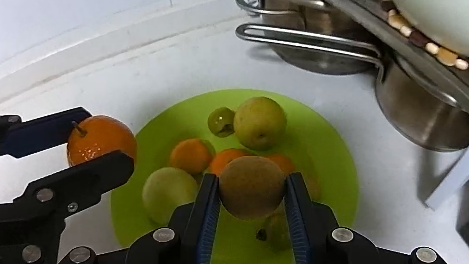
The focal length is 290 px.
If a photographer sorted just the small round brownish-green fruit at [220, 118] and the brown kiwi-like fruit at [251, 183] into near and far layers, would the small round brownish-green fruit at [220, 118] go in the background or the foreground?
Options: the foreground | the background
=> the background
Suppose the small round brownish-green fruit at [220, 118] were placed in the brown kiwi-like fruit at [251, 183]'s spot. Would it appear smaller in the camera image than it does now?
Options: no | yes
=> no
